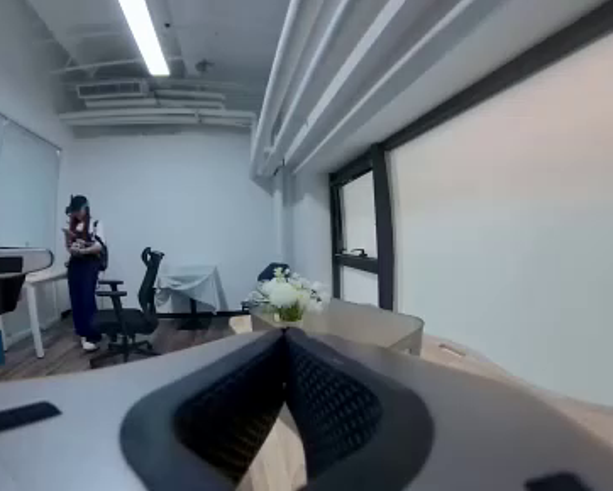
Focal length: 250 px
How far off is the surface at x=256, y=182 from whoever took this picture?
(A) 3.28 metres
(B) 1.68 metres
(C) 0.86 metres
A

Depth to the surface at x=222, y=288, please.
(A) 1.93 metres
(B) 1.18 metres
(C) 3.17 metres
C

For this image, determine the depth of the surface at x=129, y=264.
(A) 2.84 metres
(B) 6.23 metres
A

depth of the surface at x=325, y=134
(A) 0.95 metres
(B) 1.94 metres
B

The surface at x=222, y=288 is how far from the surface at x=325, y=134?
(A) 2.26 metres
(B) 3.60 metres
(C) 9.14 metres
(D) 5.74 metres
A

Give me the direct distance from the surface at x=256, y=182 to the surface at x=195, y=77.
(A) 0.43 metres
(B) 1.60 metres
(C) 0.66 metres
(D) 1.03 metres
B

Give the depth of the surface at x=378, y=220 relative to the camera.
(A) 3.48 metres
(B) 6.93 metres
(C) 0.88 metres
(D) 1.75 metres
D

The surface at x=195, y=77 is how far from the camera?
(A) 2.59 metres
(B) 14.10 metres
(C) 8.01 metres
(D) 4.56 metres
A

